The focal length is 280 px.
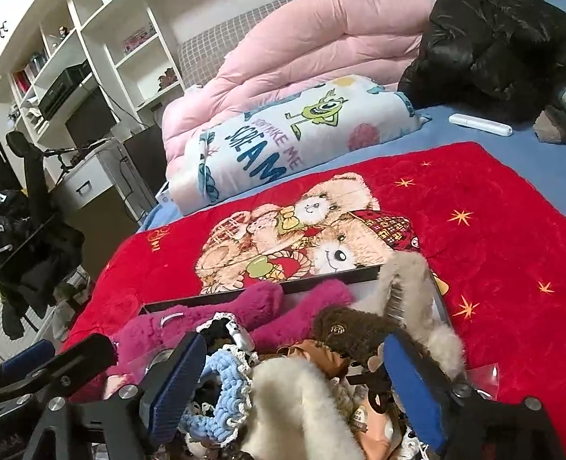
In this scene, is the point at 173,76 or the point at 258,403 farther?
the point at 173,76

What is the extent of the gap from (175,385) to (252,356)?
8.8 centimetres

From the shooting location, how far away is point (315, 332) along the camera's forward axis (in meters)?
0.184

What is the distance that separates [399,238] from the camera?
283 millimetres

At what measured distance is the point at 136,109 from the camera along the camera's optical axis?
121.4 centimetres

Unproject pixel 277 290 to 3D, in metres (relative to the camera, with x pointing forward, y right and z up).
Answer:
(0.230, -0.005, -0.051)

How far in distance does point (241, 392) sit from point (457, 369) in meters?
0.120

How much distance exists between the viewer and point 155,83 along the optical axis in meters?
1.218

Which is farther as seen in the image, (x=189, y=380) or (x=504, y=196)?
(x=504, y=196)

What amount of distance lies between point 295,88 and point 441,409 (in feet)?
3.103

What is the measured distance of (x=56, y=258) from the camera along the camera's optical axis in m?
0.894

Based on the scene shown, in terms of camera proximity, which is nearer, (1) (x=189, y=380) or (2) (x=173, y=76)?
(1) (x=189, y=380)

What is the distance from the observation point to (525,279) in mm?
170

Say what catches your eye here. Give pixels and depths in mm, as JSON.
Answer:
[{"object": "blue scrunchie", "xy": [224, 398], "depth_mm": 123}]

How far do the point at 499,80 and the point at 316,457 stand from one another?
0.690 metres

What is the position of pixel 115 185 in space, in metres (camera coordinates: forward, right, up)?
(1.056, -0.741, 0.215)

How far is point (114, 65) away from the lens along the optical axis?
106.9cm

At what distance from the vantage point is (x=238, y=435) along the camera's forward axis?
0.113 m
